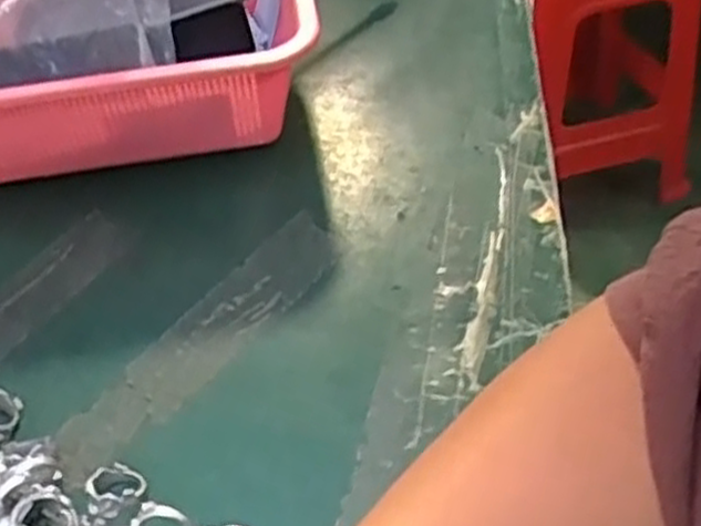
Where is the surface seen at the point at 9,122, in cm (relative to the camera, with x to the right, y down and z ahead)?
(-19.3, -8.0, 48.0)

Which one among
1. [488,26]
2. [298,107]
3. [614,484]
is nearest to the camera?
[614,484]

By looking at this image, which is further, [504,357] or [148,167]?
[148,167]

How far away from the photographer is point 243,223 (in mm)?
502

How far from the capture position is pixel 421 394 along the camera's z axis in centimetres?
40.2

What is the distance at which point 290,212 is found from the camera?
504mm

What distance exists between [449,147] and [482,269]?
0.113m

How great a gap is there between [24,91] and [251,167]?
143mm

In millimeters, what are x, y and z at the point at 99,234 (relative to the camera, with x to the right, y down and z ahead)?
(-144, -17, 491)

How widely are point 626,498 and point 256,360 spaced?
192 millimetres

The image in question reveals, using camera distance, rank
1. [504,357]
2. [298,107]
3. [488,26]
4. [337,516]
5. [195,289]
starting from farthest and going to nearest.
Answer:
[488,26] → [298,107] → [195,289] → [504,357] → [337,516]

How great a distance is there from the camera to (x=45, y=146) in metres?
0.505

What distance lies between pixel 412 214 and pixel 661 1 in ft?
3.523

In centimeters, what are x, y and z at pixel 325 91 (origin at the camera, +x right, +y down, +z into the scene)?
(-1.8, -11.8, 59.5)

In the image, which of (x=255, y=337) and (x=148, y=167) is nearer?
(x=255, y=337)

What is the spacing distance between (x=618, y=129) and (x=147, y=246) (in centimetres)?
123.2

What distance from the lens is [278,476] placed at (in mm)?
373

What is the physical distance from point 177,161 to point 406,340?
0.668ft

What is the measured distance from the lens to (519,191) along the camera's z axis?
508 millimetres

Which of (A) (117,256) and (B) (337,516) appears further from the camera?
(A) (117,256)

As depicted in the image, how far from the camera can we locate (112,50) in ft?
1.611

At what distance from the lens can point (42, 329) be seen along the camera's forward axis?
0.444 m

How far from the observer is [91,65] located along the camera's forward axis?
491 mm
